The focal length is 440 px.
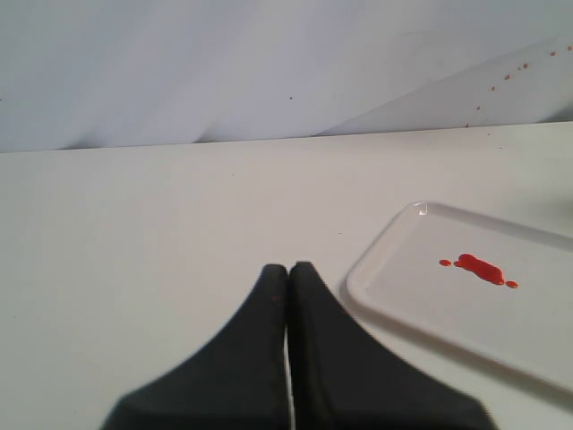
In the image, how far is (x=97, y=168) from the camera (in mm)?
686

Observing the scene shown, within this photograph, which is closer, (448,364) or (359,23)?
(448,364)

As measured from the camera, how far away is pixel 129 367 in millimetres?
345

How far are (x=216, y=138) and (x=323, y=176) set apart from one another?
0.243 meters

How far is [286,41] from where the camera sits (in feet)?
2.194

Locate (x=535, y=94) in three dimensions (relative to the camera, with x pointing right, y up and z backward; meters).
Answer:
(0.403, 0.161, -0.714)

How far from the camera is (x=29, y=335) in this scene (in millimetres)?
383

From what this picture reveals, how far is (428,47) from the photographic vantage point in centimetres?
67.1

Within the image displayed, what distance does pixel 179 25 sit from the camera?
2.160 feet

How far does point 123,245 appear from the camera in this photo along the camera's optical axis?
49.4 centimetres

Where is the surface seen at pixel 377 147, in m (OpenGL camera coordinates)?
(0.143, 0.073, -0.680)

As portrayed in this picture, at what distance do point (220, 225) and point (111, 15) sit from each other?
14.65 inches

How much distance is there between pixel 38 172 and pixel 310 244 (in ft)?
1.539

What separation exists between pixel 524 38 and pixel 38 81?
0.751 metres

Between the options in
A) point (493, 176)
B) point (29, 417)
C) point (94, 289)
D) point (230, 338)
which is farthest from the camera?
point (493, 176)

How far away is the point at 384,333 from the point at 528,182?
318 millimetres

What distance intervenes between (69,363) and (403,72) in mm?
590

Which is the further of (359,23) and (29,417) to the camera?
(359,23)

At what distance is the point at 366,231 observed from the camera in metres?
0.485

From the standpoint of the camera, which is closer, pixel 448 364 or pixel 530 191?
pixel 448 364

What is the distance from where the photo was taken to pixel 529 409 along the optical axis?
0.294 m

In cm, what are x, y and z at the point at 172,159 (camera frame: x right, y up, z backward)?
(-17.7, 5.5, -69.7)

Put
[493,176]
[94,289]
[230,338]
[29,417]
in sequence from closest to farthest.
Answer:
1. [230,338]
2. [29,417]
3. [94,289]
4. [493,176]
